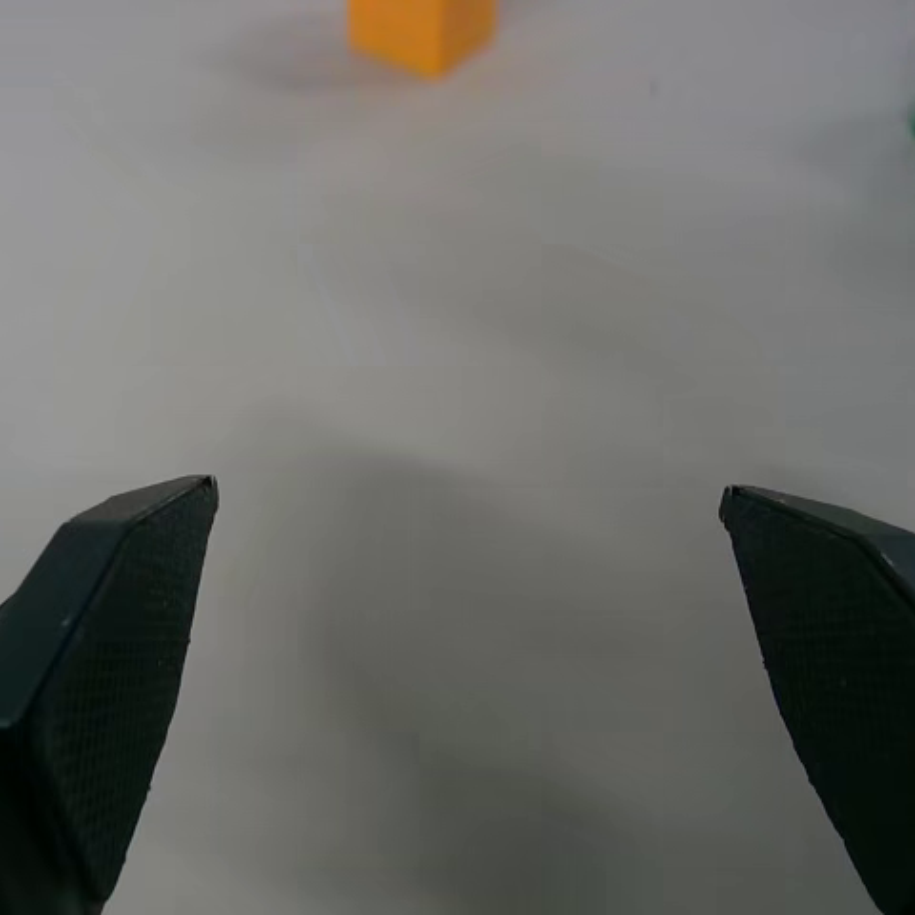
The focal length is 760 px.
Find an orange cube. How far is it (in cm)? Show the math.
Pixel: (426, 37)
Edges: (349, 39), (488, 39)
Size in the image = 488 - 349 = 139 px
Physical size ≈ 3.8 cm
Depth = focal length × physical size / size in the image = 760 × 3.8 / 139 = 20.8 cm
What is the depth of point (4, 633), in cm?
6.1
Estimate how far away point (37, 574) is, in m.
0.07
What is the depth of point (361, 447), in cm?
12.8
